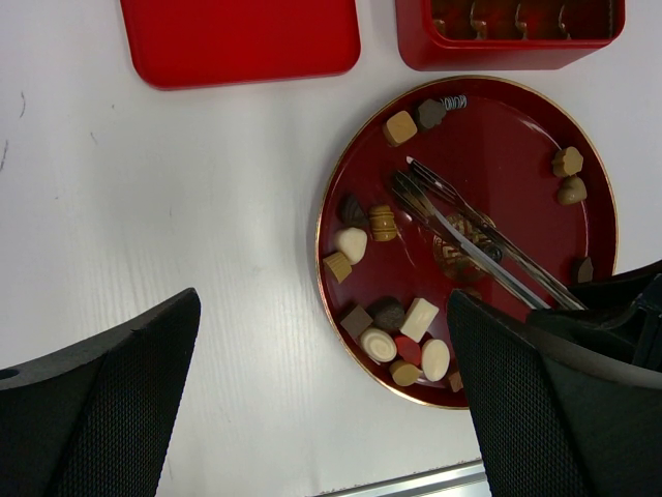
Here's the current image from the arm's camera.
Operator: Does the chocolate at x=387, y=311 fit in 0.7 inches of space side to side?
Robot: nope
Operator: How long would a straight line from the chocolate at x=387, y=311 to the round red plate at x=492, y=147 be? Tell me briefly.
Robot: Somewhere around 7 inches.
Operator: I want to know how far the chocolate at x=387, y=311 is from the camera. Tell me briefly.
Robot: Maybe 14 inches.
